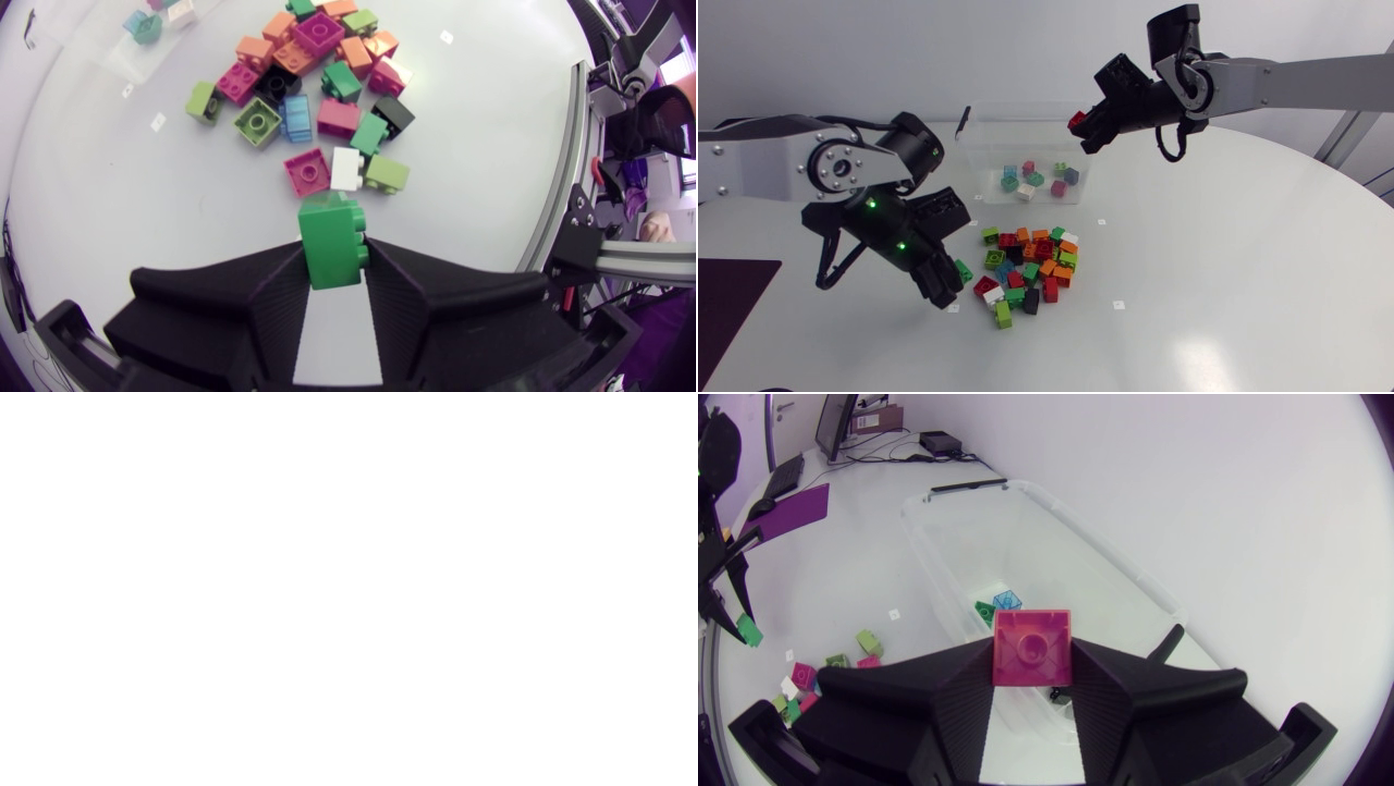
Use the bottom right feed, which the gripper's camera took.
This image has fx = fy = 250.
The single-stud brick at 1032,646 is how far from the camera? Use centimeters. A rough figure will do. approximately 10 centimeters
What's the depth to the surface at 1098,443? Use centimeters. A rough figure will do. approximately 51 centimeters
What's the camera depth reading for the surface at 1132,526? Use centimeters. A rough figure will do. approximately 51 centimeters
